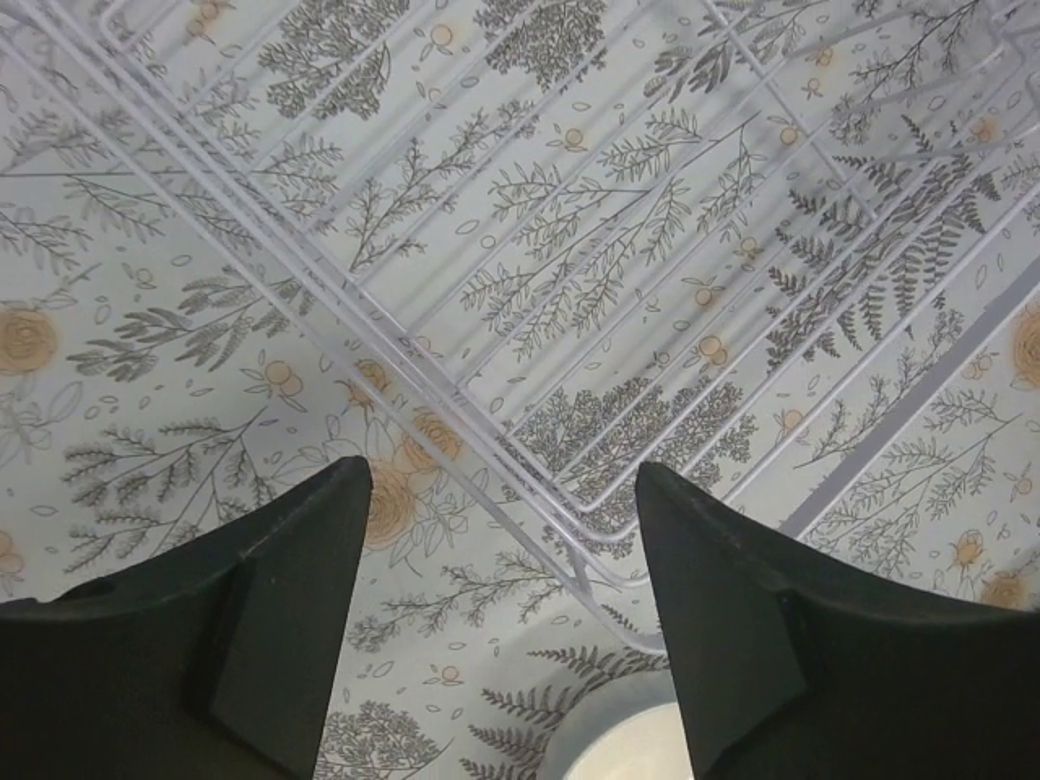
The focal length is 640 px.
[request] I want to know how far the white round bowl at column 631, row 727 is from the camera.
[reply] 25.9 centimeters
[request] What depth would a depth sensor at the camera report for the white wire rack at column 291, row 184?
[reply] 27.3 centimeters
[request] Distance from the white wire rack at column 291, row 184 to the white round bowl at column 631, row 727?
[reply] 26.9 centimeters
